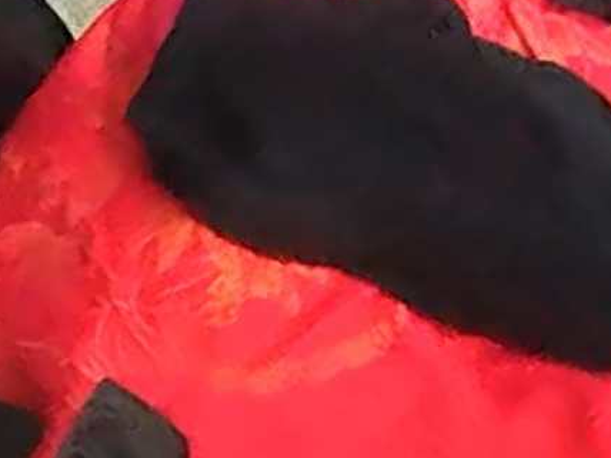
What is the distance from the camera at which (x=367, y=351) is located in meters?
0.750

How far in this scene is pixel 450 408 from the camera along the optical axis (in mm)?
737

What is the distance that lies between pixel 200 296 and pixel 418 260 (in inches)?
5.81

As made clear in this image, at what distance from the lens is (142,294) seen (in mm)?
766

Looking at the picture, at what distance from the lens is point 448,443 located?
28.75 inches

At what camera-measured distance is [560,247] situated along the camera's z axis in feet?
2.370

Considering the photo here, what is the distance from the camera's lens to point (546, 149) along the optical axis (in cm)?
74.2

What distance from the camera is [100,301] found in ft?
2.504

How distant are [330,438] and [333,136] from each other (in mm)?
196

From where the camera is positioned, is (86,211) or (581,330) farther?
(86,211)

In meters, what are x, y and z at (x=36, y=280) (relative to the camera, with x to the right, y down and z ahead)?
(-0.180, 0.034, 0.769)

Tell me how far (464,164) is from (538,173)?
48 mm

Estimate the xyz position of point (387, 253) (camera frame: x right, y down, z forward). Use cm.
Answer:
(5.3, 1.6, 74.1)

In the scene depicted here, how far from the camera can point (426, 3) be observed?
2.648ft

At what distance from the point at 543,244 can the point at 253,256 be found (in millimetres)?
192

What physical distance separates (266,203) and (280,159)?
3.1cm

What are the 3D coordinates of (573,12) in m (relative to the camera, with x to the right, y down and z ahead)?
(0.195, -0.158, 0.821)

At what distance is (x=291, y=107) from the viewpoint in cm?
76.6

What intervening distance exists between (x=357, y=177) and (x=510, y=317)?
0.133m
